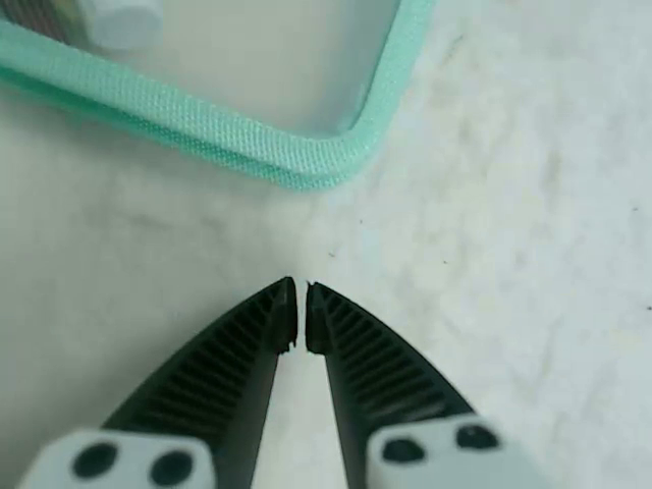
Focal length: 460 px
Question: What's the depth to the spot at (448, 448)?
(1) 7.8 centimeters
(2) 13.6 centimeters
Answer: 1

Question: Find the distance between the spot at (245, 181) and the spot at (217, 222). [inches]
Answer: 0.7 inches

